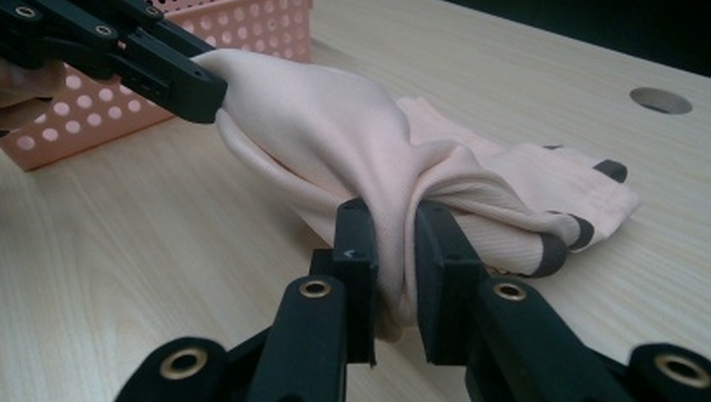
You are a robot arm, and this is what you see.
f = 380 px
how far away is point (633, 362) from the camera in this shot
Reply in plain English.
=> 5.3 cm or so.
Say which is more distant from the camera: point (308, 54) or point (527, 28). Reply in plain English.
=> Point (527, 28), by depth.
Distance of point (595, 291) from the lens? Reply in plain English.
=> I'd say 20.5 cm.
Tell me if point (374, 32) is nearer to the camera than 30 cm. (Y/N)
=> N
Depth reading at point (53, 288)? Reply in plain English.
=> Estimated at 20.7 cm.
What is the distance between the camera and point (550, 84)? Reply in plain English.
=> The depth is 37.3 cm.
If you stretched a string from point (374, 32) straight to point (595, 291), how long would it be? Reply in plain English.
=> Roughly 39.3 cm.
